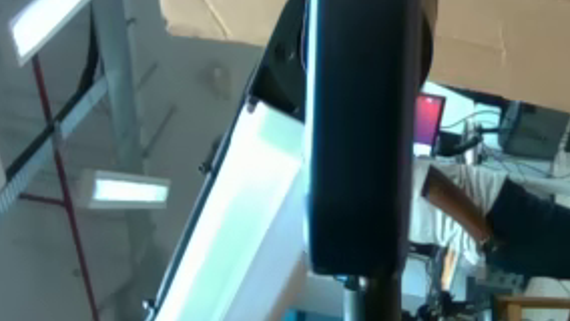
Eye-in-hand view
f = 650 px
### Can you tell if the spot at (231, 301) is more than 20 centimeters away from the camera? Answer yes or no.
yes

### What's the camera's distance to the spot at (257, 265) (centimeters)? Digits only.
29.4

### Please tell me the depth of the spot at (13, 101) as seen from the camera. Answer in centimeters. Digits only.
387.6

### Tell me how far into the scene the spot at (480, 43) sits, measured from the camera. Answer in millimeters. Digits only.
770

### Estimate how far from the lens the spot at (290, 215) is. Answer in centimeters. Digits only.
27.6

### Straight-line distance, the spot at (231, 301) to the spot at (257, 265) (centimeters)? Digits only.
2.5

